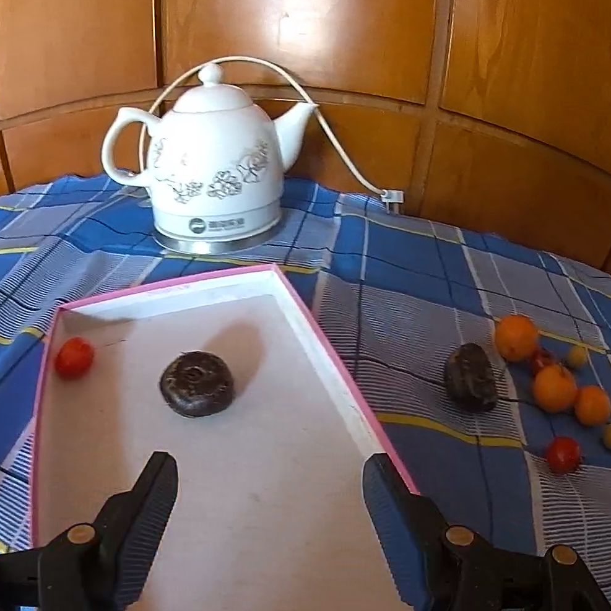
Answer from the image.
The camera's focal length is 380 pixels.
Treating the picture as a map oriented with north at the top, which is further south: the white ceramic kettle or the dark brown round fruit at [198, 383]?
A: the white ceramic kettle
B: the dark brown round fruit
B: the dark brown round fruit
Starting at the dark brown round fruit at [198, 383] in the picture, which direction, right or left, leads horizontally to the red tomato at [74, 356]?
A: left
B: right
A: left
If a gripper meant to grasp the leftmost of the white ceramic kettle or the red tomato at [74, 356] in the image slipped onto the other one, which did it end up grasping?
A: the white ceramic kettle
B: the red tomato
A: the white ceramic kettle
Cropping slivers off the image's lower edge, which object is lost sooner, the dark brown round fruit at [198, 383] or the white ceramic kettle?
A: the white ceramic kettle
B: the dark brown round fruit
B: the dark brown round fruit
